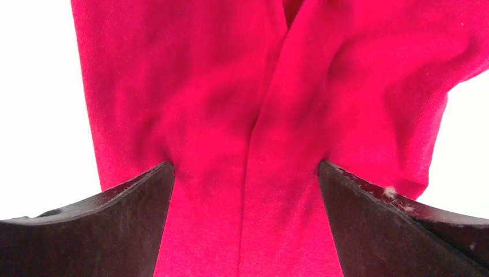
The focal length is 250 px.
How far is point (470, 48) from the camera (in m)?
0.119
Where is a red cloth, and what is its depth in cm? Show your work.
Location: (241, 89)
Opposite edges: (93, 138), (435, 138)
Apparent span = 435 - 93 = 342 px
True span ≈ 19.3 cm
Depth = focal length * true span / apparent span = 250 * 19.3 / 342 = 14.1 cm
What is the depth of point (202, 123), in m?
0.139
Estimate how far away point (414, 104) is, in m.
0.129
